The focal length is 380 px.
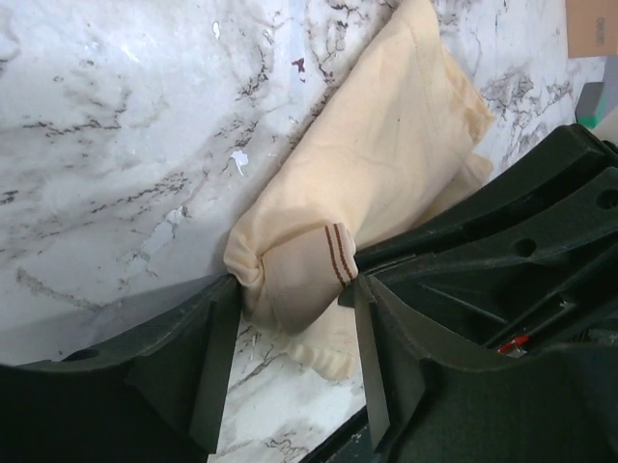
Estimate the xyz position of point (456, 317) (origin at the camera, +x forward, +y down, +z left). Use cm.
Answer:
(18.8, 4.1, -7.2)

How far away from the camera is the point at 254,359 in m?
0.174

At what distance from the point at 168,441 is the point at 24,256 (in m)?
0.066

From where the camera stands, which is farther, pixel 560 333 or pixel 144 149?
pixel 560 333

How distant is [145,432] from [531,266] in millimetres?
164

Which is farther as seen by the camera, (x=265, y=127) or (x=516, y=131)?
(x=516, y=131)

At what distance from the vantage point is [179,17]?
11.6 cm

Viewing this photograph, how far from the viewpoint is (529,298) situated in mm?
167

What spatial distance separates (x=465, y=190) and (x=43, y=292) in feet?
0.712

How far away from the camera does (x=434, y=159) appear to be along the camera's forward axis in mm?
209

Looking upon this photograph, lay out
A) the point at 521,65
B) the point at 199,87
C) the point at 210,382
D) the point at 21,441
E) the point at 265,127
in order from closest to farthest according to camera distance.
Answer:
the point at 21,441 → the point at 210,382 → the point at 199,87 → the point at 265,127 → the point at 521,65

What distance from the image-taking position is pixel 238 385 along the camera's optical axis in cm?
17.0

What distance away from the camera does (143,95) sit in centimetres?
11.4

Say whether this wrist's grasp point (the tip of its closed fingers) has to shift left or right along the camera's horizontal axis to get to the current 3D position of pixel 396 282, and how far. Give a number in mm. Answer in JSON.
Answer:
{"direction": "right", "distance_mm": 44}

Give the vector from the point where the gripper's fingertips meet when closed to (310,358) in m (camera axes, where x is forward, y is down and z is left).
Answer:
(0.028, 0.038, -0.006)

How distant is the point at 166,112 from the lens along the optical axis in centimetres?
12.0

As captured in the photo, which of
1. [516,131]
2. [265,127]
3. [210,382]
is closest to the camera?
[210,382]

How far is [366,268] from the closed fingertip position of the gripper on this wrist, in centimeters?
4.7

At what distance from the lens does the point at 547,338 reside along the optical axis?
0.580ft

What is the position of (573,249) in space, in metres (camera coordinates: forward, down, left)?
(0.153, 0.005, -0.107)

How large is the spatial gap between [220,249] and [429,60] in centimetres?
13.9

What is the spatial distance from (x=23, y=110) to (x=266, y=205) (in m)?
0.080

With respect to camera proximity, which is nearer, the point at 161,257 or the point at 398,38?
the point at 161,257

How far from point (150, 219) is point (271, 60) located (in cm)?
7.5

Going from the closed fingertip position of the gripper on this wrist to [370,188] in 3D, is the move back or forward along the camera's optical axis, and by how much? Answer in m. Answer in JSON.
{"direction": "forward", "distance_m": 0.029}

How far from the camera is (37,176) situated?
0.328 feet

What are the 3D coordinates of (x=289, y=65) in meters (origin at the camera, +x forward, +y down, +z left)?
(0.149, -0.068, 0.009)
